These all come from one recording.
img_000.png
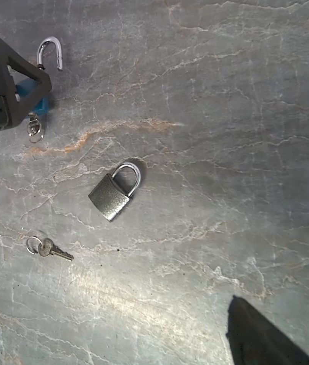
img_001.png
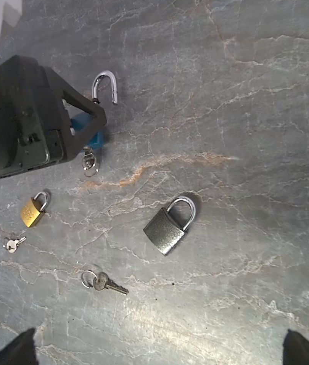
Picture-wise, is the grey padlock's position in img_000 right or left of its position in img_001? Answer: left
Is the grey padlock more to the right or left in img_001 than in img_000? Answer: right
